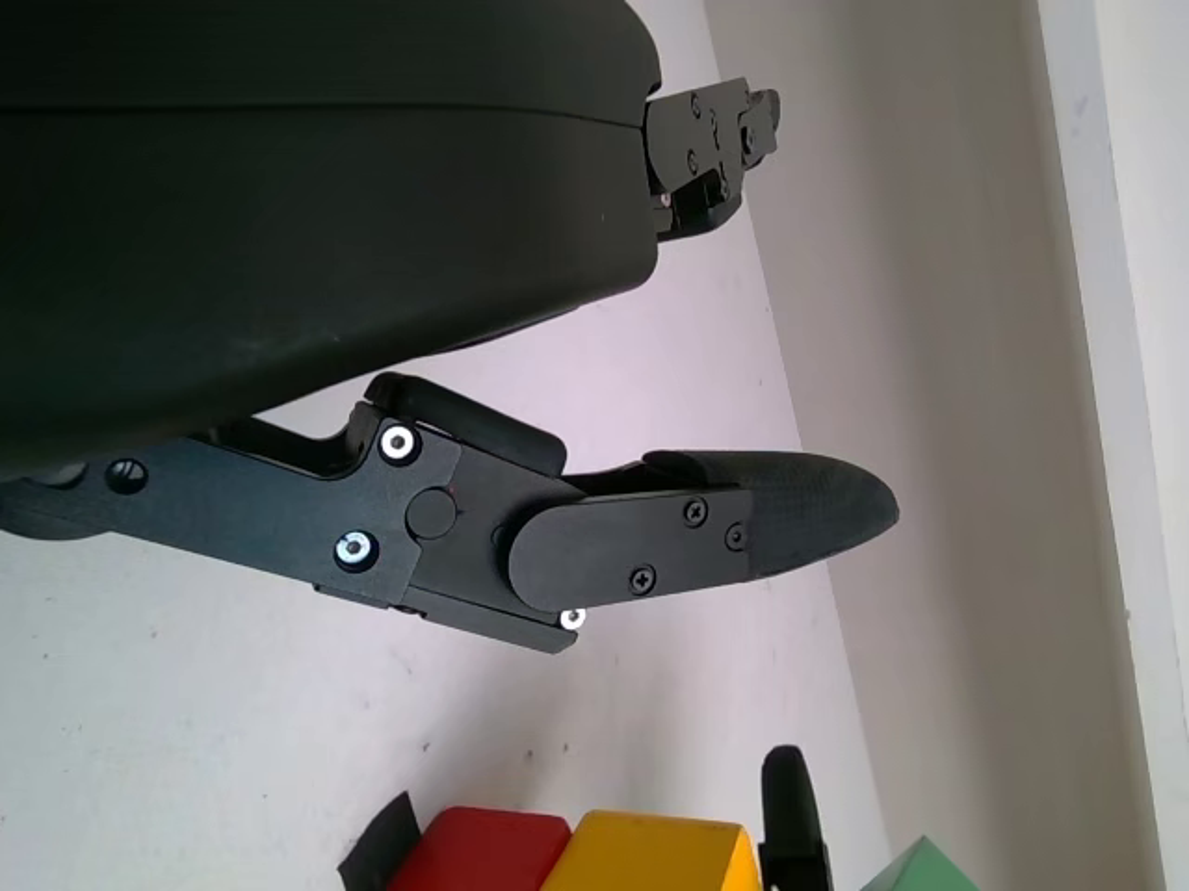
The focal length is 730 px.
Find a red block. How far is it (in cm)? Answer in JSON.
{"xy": [472, 849], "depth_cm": 20.0}
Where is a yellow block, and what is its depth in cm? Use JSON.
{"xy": [617, 852], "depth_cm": 18.4}
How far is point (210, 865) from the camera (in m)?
0.16
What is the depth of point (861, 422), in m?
0.55
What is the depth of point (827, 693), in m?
0.58
